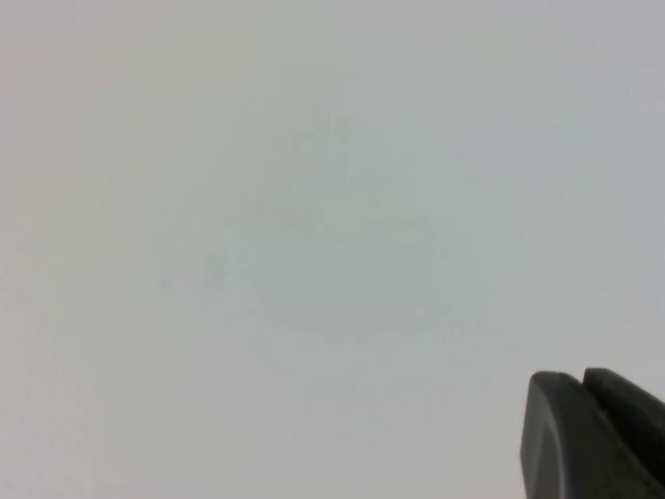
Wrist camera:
1. Estimate the distance that separates point (x=451, y=153) and point (x=277, y=191). Use mm.
105
2. Depth estimate for point (x=471, y=289), please. Use mm.
366
3. Guess how far point (x=497, y=160) is from the lens. Use mm.
366
4. Camera distance of point (x=277, y=191), in mm?
374
5. Could you estimate how far point (x=101, y=103) is from the camera, in mm?
382
